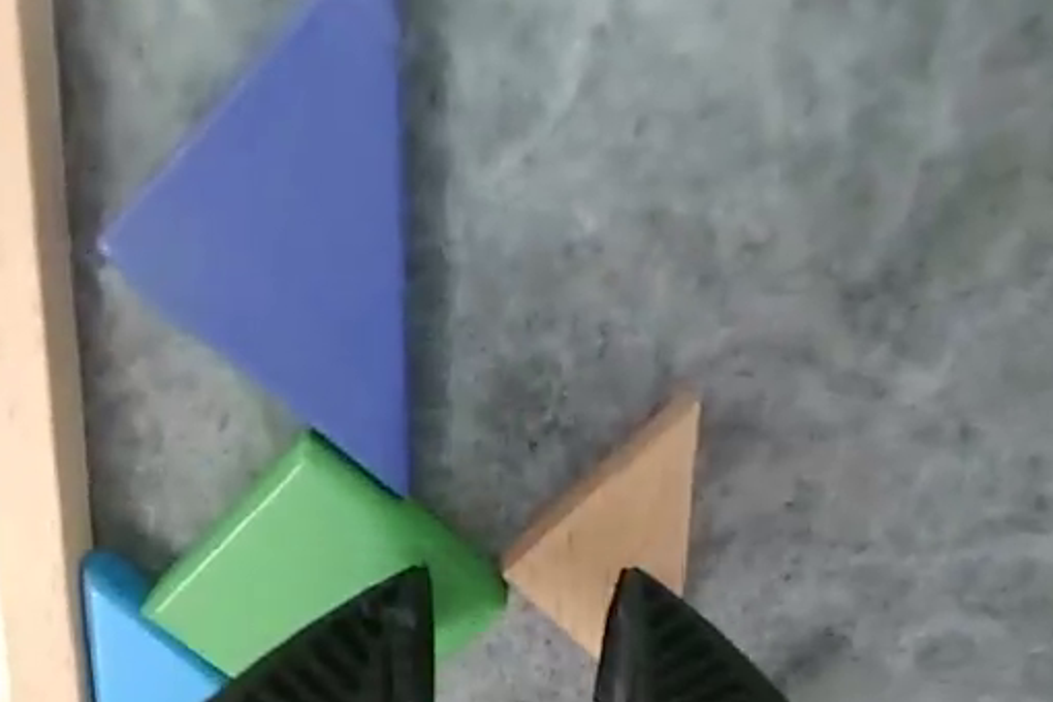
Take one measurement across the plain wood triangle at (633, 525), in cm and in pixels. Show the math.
Actual size ≈ 2.0 cm
Opposite edges: (590, 474), (685, 585)
Size in the image = √((685 - 590)² + (585 - 474)²) = 146 px
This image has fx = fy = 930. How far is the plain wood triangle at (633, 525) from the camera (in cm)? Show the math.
Depth = focal length × actual size / size in the image = 930 × 2.0 / 146 = 12.7 cm
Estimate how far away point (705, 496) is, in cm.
12.8
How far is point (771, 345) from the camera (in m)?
0.120
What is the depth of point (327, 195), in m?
0.105
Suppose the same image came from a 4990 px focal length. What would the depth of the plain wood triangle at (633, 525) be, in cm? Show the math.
Depth = focal length × actual size / size in the image = 4990 × 2.0 / 146 = 68.4 cm
